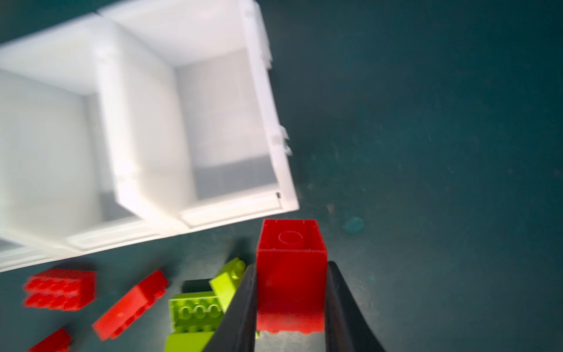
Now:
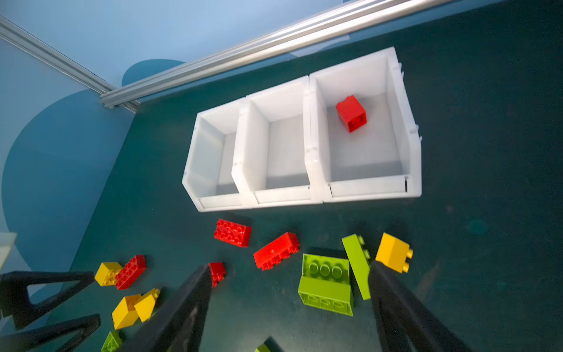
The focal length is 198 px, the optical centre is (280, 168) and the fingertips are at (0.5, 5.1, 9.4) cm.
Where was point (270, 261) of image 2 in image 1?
[122, 326]
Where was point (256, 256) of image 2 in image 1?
[98, 326]
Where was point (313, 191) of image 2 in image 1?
[156, 227]
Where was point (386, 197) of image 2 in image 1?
[260, 216]
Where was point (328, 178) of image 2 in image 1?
[184, 198]
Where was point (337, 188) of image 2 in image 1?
[193, 217]
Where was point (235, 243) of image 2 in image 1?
[65, 308]
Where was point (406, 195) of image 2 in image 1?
[282, 211]
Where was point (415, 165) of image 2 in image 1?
[284, 182]
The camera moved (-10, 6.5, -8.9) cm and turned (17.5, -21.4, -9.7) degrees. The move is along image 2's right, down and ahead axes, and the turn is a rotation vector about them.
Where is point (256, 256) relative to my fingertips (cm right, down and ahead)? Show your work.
Match in image 1: (98, 326)
Lens distortion: small
Corrected for the turn = (98, 326) rotated by (-17.5, 21.4, 9.7) degrees = (148, 356)
Shift in x = 148 - 256 = -108 px
Pixels from centre = 148 - 280 = -132 px
Depth = (focal length * move right - pixels from centre * move ahead) / shift = (198 * (-10) - (-132) * (-8.9)) / (-108) = (-1980 - 1174.8) / (-108) = -3154.8 / (-108) = 29.2 cm
Right of the camera ≈ -3.6 cm
Down from the camera ≈ 12.2 cm
From the fingertips = (right, down, depth) - fingertips = (-3.6, 12.2, 29.2) - (0.5, 5.1, 9.4) = (-4.1, 7.1, 19.8) cm
Between the fingers? no
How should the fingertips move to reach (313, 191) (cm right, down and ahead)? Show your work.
Match in image 1: (156, 227)
Lens distortion: small
Corrected for the turn = (156, 227) rotated by (-17.5, 21.4, 9.7) degrees = (222, 269)
Shift in x = 222 - 313 = -91 px
Pixels from centre = 222 - 280 = -58 px
Depth = (focal length * move right - pixels from centre * move ahead) / shift = (198 * (-10) - (-58) * (-8.9)) / (-91) = (-1980 - 516.2) / (-91) = -2496.2 / (-91) = 27.4 cm
Right of the camera ≈ 4.5 cm
Down from the camera ≈ 3.0 cm
From the fingertips = (right, down, depth) - fingertips = (4.5, 3.0, 27.4) - (0.5, 5.1, 9.4) = (4.0, -2.1, 18.0) cm
Between the fingers? no
